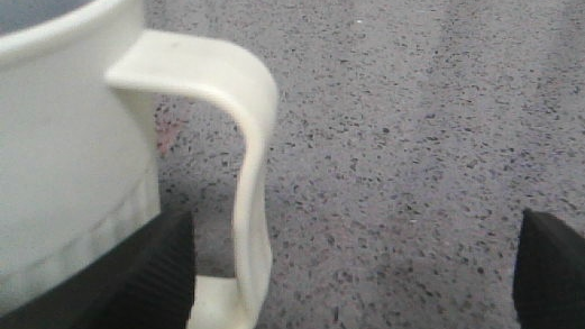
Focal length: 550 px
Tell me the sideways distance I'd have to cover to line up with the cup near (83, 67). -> 4.6cm to the left.
